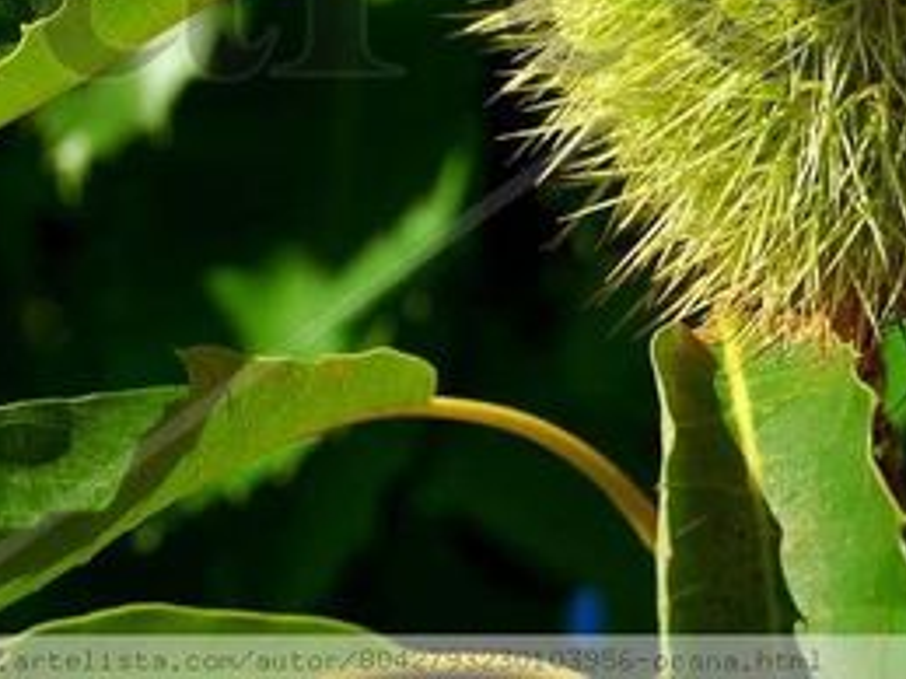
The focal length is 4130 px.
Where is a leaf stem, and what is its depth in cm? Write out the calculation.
Location: (554, 446)
Edge pixels: (397, 407), (655, 509)
Size in pixels = sqrt((655 - 397)^2 + (509 - 407)^2) = 277 px
Actual size ≈ 2.4 cm
Distance = focal length * actual size / size in pixels = 4130 * 2.4 / 277 = 35.8 cm
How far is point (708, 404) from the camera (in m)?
0.333
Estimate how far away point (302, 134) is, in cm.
45.0
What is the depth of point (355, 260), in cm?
43.8
